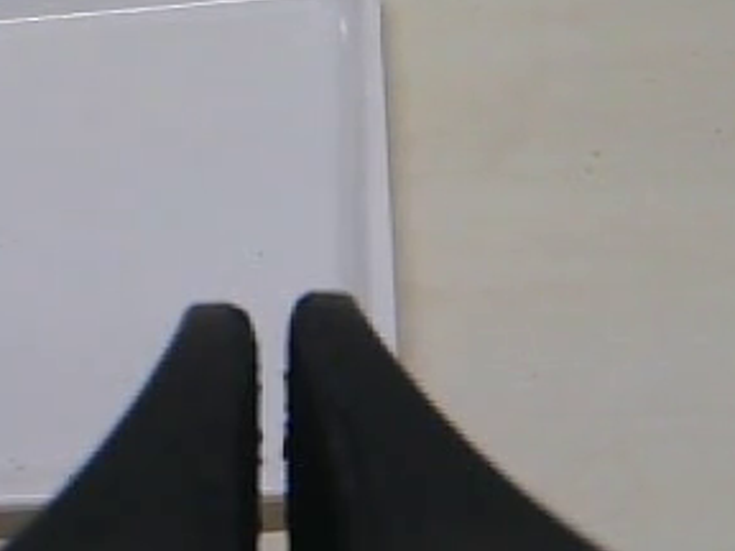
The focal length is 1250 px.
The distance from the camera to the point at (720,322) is 37.4 centimetres.
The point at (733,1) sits 49.3 centimetres from the camera.
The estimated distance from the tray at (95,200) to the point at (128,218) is 1.6 centimetres.
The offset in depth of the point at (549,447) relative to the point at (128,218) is -7.3 centimetres.
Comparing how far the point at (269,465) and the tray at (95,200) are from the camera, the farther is the tray at (95,200).
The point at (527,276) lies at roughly 39.1 centimetres from the camera.
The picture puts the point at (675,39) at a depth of 47.6 centimetres.
